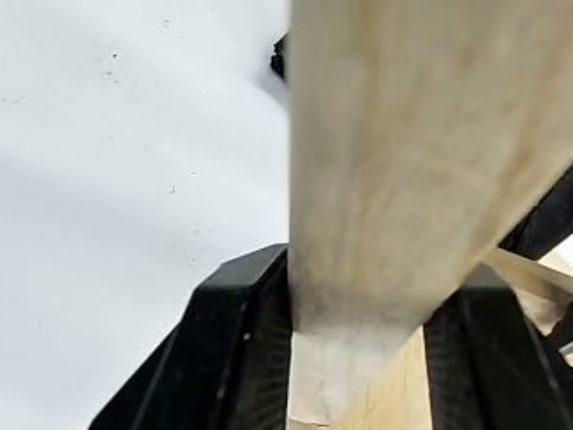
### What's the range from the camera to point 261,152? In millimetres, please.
287 mm

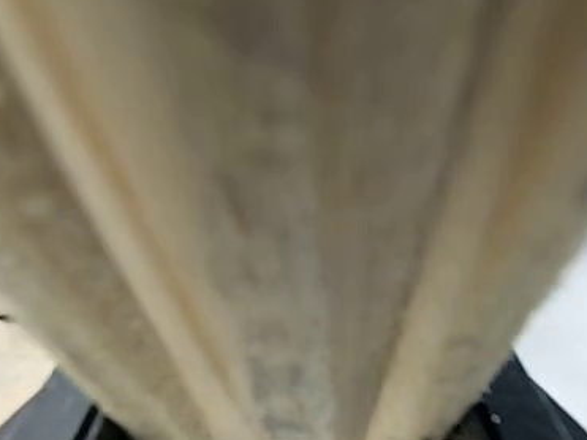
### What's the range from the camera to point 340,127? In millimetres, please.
35 mm

